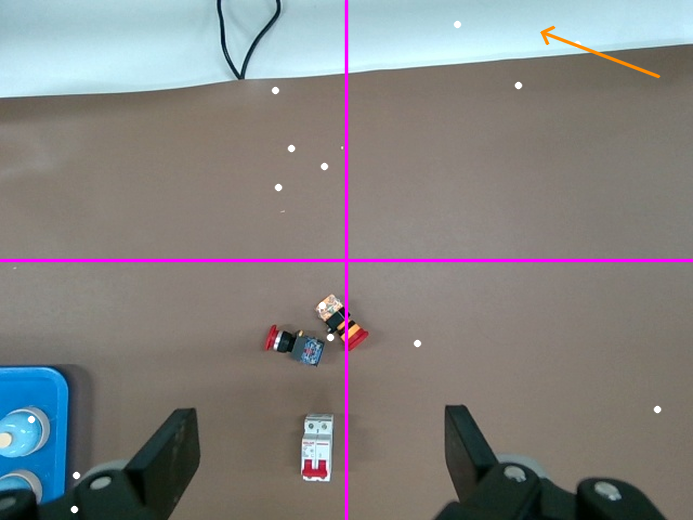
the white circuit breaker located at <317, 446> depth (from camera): 52.4 cm
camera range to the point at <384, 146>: 61.8 cm
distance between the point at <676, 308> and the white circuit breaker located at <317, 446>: 53.5 cm
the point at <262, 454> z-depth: 58.5 cm
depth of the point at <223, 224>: 61.3 cm
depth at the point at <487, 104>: 61.9 cm
